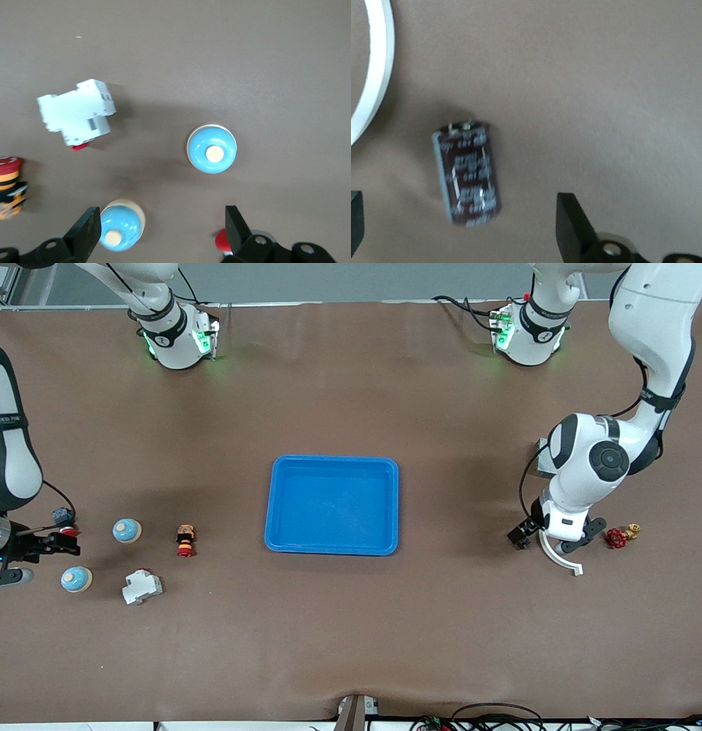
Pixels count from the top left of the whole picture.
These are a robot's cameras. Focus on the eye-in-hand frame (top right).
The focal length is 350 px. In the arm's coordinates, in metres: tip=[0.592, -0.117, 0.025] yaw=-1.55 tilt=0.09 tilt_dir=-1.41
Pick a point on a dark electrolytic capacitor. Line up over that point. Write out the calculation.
Dark electrolytic capacitor: at (468, 172)
Spot straight below the gripper: (459, 207)
Error right in the image: about 0.004 m
Error up in the image: about 0.017 m
Image right, in the arm's axes = (cos(yaw), sin(yaw)) = (cos(-1.55), sin(-1.55)) = (0.021, -1.000)
Image up, in the arm's axes = (-sin(yaw), cos(yaw)) = (1.000, 0.021)
Move = error right * image right + error up * image up = 0.004 * (0.021, -1.000) + 0.017 * (1.000, 0.021) = (0.017, -0.004) m
New position = tip + move = (0.592, -0.117) + (0.017, -0.004) = (0.609, -0.121) m
Distance to move = sqrt(0.017^2 + (-0.004)^2) = 0.017 m
Already lined up (within 0.02 m)? 0.017 < 0.02, so yes
